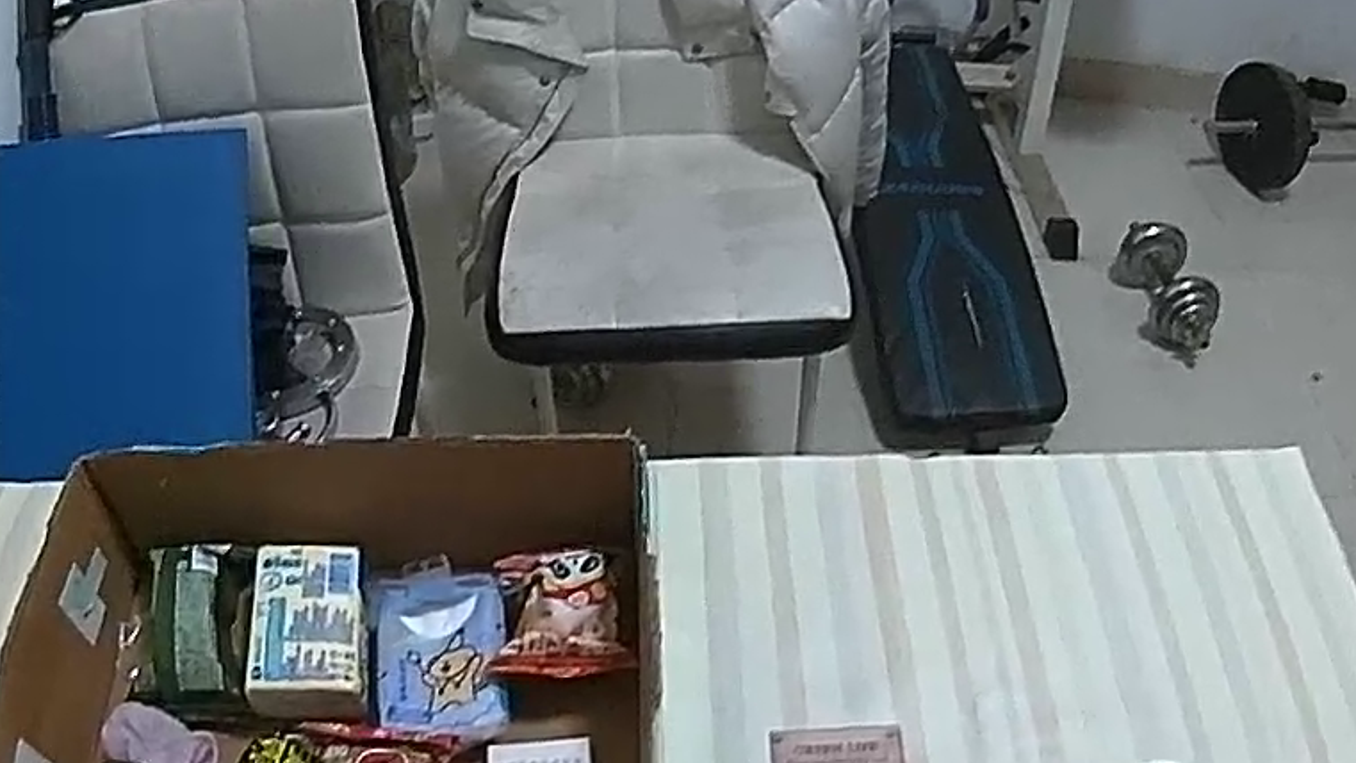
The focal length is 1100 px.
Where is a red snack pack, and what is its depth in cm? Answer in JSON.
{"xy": [558, 596], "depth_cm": 56.6}
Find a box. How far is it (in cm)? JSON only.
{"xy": [400, 498], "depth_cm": 59.5}
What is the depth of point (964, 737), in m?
0.570
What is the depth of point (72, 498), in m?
0.559
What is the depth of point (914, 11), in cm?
207.1
